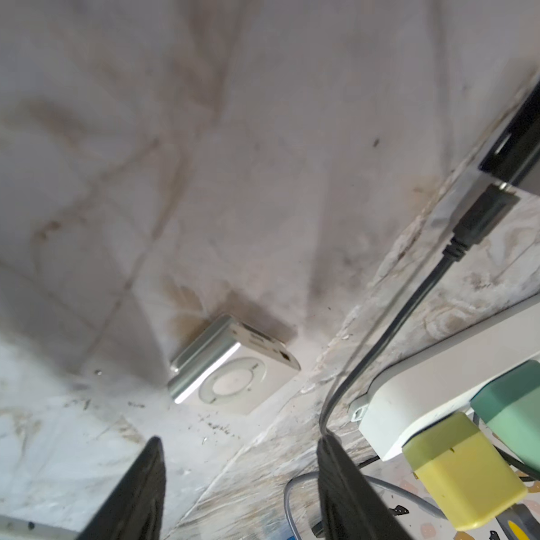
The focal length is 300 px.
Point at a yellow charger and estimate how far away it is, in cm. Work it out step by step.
Location: (475, 486)
Endpoints: (430, 494), (494, 448)
Size in pixels = √((494 − 430)² + (494 − 448)²) = 79 px
True size ≈ 4.7 cm
Depth = focal length × true size ÷ size in pixels = 300 × 4.7 ÷ 79 = 17.8 cm
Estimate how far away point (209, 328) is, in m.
0.095
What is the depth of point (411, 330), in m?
0.163
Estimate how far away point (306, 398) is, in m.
0.166
